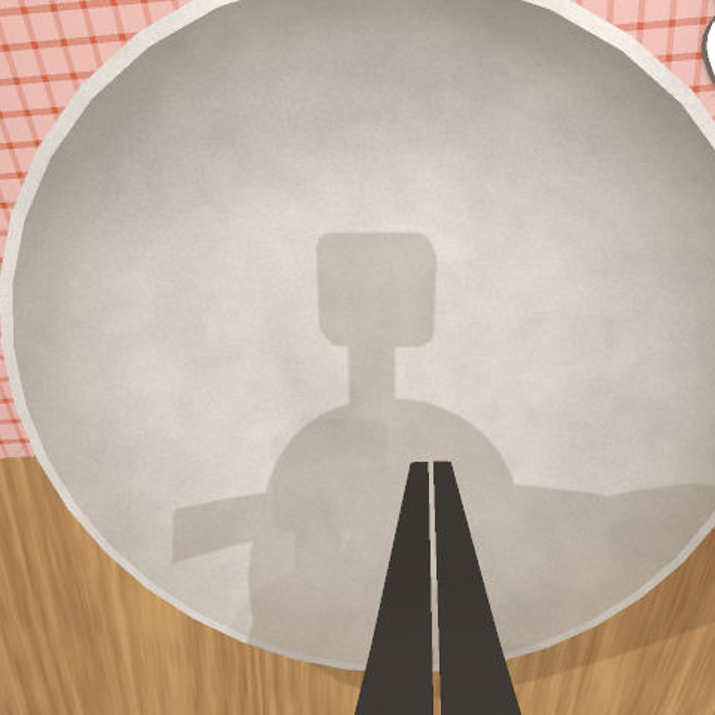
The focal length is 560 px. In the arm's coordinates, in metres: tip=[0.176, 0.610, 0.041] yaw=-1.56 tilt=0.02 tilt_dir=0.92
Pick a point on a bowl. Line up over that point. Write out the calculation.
Bowl: pixel (389, 312)
Where the gripper would land: (431, 345)
Offset right in the picture ≈ -0.014 m
Offset up in the picture ≈ 0.012 m
Picture right, in the arm's axes = (cos(yaw), sin(yaw)) = (cos(-1.56), sin(-1.56)) = (0.011, -1.000)
Picture up, in the arm's axes = (-sin(yaw), cos(yaw)) = (1.000, 0.011)
Move = offset right * picture right + offset up * picture up = -0.014 * (0.011, -1.000) + 0.012 * (1.000, 0.011) = (0.012, 0.014) m
Target = tip + move = (0.176, 0.610) + (0.012, 0.014) = (0.188, 0.624) m
Distance to move = sqrt(0.012^2 + 0.014^2) = 0.018 m
Lined up before moving (within 0.02 m)? 0.018 < 0.02, so yes
